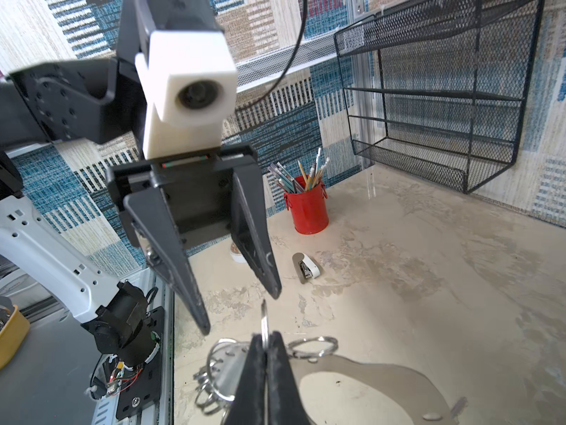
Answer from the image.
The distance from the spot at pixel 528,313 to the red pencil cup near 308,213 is 15 inches.
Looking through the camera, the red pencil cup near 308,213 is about 23 inches away.
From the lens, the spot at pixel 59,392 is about 17 inches away.
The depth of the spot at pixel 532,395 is 12 inches.
